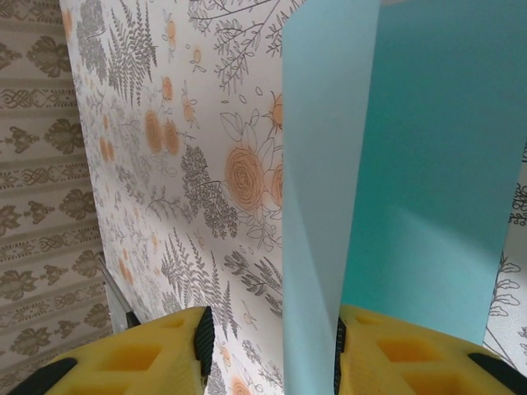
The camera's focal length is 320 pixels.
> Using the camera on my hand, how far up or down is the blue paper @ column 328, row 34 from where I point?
up 7.6 centimetres
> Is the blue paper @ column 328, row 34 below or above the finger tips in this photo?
above
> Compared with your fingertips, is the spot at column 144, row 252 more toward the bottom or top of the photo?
top
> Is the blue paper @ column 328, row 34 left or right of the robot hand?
right
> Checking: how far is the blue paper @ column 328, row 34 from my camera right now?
~12.6 centimetres
